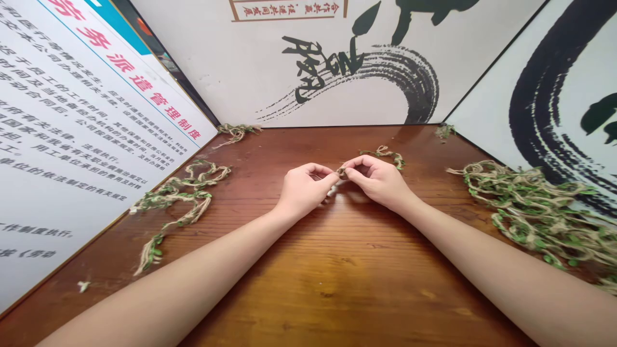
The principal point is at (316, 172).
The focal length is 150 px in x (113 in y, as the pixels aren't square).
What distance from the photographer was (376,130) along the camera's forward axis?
48.0 centimetres

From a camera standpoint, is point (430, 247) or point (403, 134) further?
point (403, 134)

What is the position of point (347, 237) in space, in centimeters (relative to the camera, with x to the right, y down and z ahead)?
(4.7, 13.1, 23.0)

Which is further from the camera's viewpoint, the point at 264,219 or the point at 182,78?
the point at 182,78

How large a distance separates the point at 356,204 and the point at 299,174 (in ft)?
0.42

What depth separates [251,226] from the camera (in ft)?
0.62

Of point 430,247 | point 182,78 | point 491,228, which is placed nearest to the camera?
point 430,247

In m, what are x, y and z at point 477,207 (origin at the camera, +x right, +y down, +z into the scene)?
(0.282, 0.082, 0.268)

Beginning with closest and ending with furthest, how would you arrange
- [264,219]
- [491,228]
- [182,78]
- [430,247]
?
[264,219]
[430,247]
[491,228]
[182,78]

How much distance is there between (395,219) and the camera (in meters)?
0.25

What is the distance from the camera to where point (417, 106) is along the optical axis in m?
0.43

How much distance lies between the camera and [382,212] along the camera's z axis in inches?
10.22

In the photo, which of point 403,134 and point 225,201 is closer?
point 225,201

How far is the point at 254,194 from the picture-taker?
0.974 ft

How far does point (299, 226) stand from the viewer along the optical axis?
0.24 meters

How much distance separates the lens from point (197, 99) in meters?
0.41

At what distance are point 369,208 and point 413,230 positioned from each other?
7.6cm

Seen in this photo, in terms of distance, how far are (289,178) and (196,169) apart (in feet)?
0.89

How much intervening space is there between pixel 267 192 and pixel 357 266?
0.699 ft

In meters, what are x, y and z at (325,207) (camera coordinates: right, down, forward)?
(0.015, 0.083, 0.271)

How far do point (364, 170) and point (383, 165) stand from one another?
5.7 cm

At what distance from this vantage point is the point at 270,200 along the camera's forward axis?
28.3cm

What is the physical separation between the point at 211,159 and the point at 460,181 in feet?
1.86
